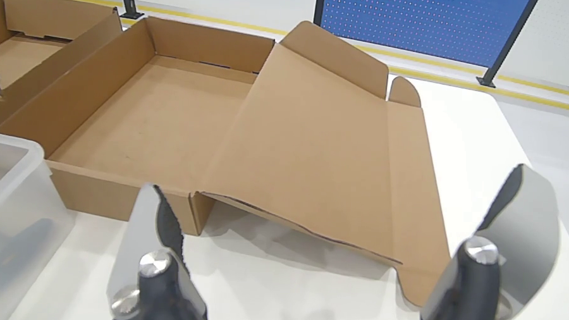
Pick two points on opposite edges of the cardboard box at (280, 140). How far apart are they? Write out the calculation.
Physical span: about 48.2 cm
Edges: (59, 79), (435, 183)
Apparent span = sqrt((435 - 59)^2 + (183 - 79)^2) = 390 px
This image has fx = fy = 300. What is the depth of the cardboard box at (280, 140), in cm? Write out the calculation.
Depth = focal length * physical span / apparent span = 300 * 48.2 / 390 = 37.1 cm
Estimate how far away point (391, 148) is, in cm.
43.4
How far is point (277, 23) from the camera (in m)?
2.415
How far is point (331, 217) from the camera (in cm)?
30.8
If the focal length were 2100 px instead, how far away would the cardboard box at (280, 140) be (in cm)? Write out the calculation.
Depth = focal length * physical span / apparent span = 2100 * 48.2 / 390 = 259.5 cm
